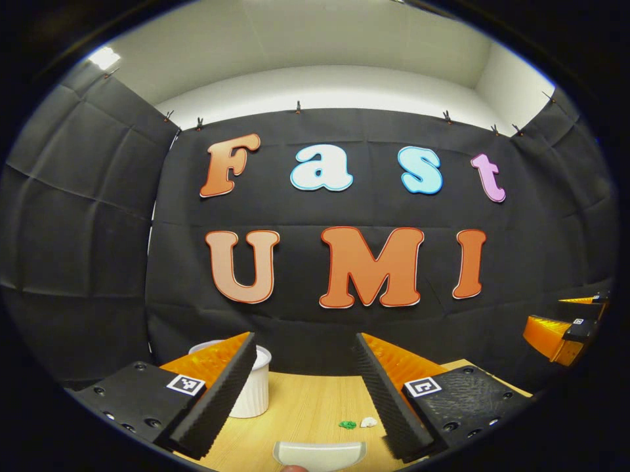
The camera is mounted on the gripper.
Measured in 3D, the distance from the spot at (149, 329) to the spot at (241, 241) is 66.1cm.
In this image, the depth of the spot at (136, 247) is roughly 65.6cm.
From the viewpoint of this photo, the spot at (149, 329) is 63.1cm away.
